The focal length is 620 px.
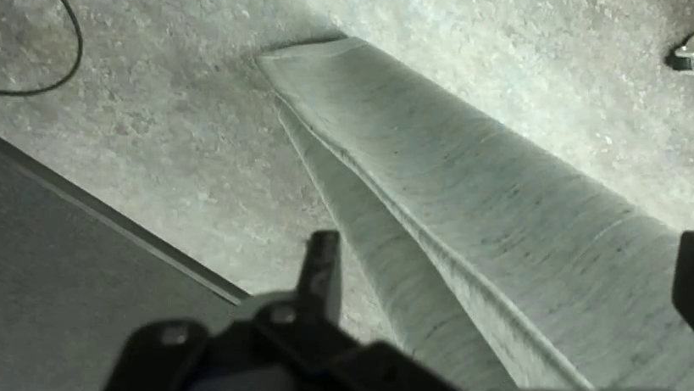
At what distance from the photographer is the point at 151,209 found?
1248mm

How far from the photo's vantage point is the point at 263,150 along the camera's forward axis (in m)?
1.249

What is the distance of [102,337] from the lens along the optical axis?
1.328 m

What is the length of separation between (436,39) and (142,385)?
47.35 inches

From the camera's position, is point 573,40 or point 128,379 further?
point 573,40

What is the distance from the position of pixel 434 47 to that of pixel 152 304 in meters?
0.783

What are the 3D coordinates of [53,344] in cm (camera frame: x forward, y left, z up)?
(131.7, 59.4, -30.2)

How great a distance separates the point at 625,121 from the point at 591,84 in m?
0.132

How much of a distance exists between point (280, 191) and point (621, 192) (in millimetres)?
803

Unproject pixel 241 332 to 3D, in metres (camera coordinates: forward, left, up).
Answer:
(0.119, 0.020, -0.026)

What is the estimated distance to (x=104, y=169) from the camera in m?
1.205

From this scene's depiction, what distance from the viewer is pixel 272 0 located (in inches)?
45.27

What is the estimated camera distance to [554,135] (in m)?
1.356

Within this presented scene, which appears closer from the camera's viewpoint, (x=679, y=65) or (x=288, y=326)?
(x=288, y=326)

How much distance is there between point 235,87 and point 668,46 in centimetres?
94.5

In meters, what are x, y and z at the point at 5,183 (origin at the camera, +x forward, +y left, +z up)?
(1.177, 0.622, 0.023)

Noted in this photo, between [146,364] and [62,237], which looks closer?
[146,364]

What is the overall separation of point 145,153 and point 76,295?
1.073ft

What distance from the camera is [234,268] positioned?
1.324 meters

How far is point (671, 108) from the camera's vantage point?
4.545 feet

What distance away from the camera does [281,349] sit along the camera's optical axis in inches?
4.24
